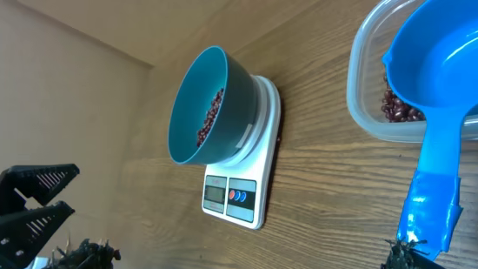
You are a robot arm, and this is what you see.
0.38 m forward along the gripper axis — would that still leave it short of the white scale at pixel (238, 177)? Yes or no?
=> no
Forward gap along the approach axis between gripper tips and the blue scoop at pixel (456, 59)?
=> 0.137 m
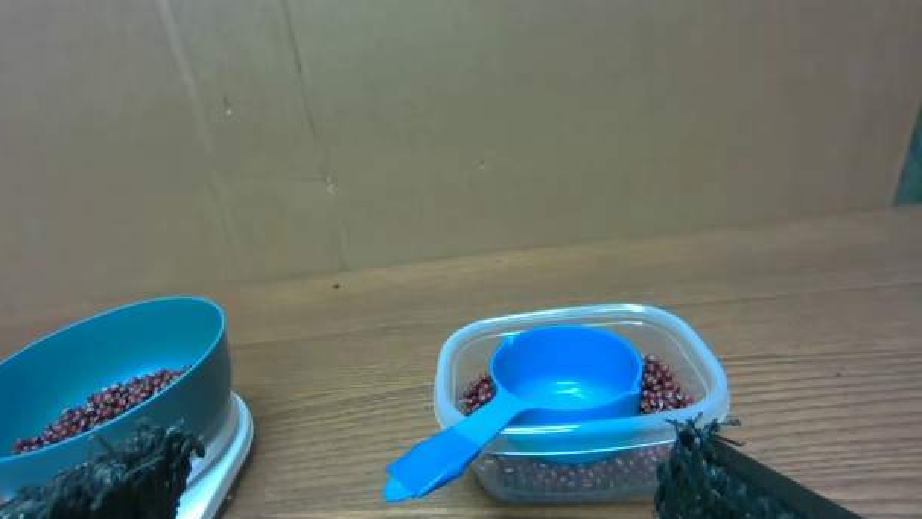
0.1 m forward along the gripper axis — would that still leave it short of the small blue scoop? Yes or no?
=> yes
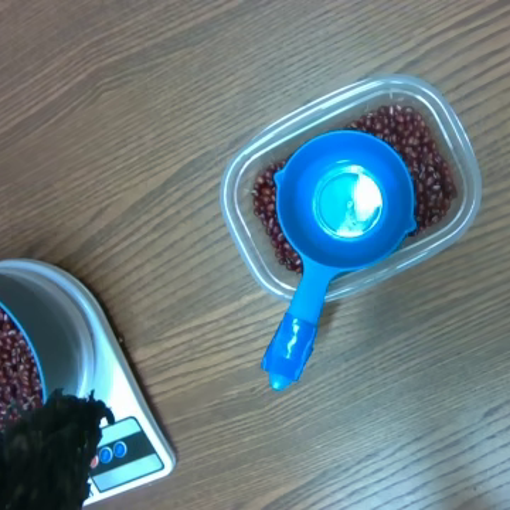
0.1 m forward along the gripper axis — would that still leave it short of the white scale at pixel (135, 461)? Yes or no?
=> yes
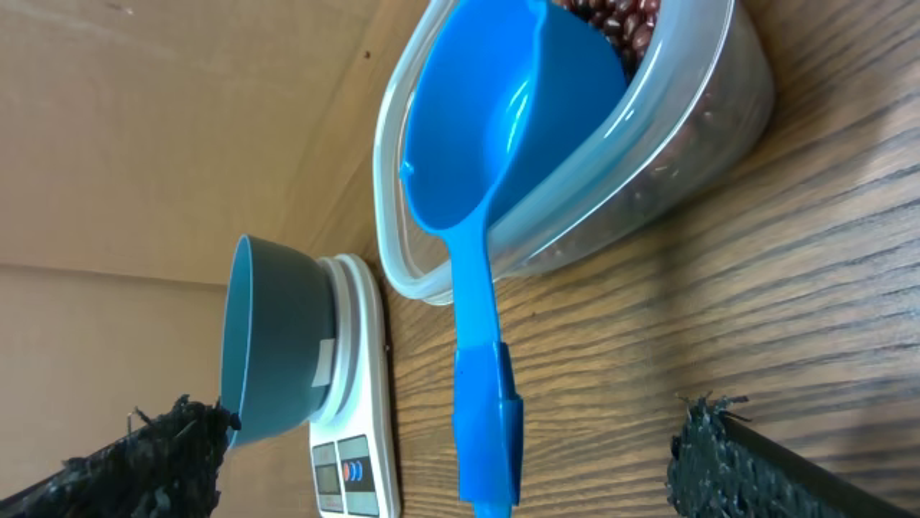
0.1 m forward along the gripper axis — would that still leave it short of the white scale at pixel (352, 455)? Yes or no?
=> yes
